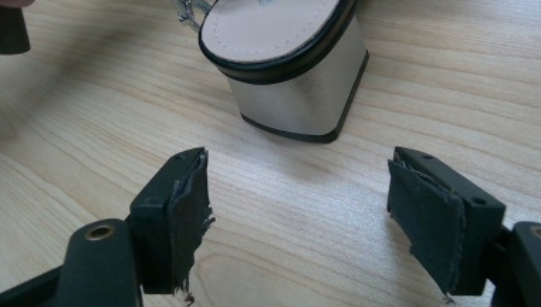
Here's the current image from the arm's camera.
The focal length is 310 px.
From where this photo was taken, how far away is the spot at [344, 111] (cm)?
13.5 centimetres
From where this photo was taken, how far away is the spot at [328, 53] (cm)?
10.3 centimetres
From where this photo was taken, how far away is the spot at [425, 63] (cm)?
14.0 centimetres
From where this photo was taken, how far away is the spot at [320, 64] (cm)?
10.8 centimetres
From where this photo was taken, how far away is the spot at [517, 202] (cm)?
10.4 centimetres
